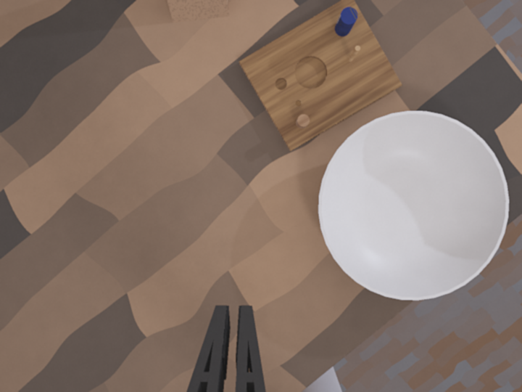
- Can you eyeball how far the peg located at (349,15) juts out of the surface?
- Around 4 cm
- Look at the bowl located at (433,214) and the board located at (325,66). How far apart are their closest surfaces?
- Around 3 cm
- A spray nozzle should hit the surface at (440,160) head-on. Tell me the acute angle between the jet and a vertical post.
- Around 31 deg
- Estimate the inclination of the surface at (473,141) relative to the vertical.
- Around 27 deg
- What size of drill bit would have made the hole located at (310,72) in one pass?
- Around 4 cm
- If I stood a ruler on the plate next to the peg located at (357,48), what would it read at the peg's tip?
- Around 4 cm
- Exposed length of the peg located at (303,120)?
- Around 2 cm
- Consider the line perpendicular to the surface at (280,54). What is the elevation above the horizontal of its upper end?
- Around 90 deg
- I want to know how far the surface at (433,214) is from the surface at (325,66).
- Around 20 cm
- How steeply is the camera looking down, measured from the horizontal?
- Around 88 deg
